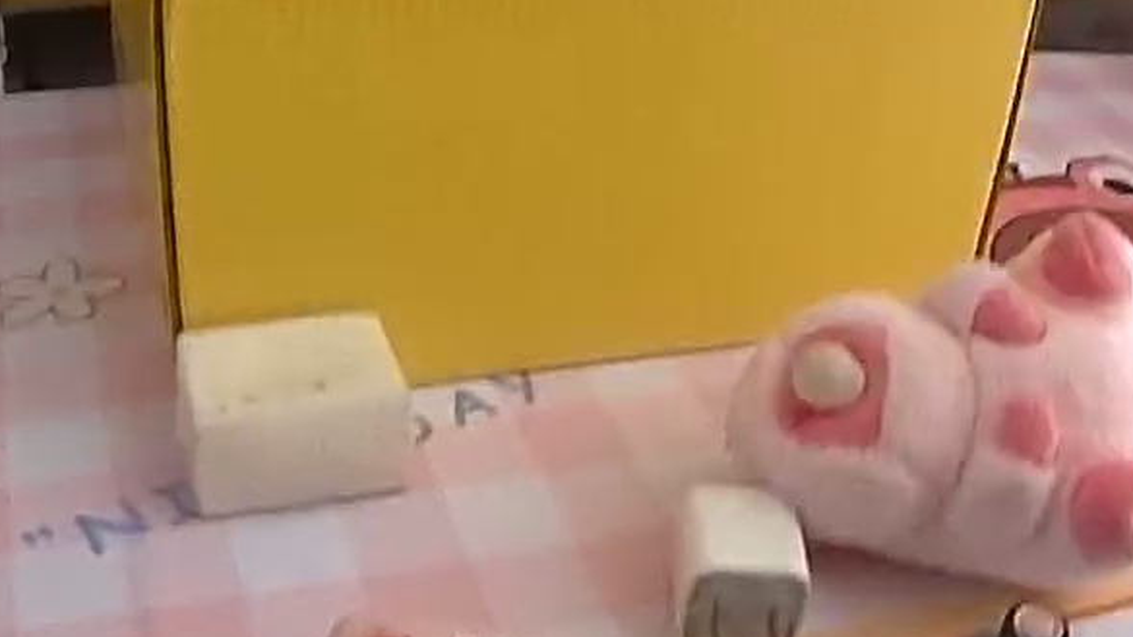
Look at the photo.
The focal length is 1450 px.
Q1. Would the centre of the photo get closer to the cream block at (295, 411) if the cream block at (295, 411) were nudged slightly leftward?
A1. No

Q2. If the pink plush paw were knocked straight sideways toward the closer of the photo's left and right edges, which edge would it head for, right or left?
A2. Right

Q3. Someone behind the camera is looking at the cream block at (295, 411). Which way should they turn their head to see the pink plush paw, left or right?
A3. Right

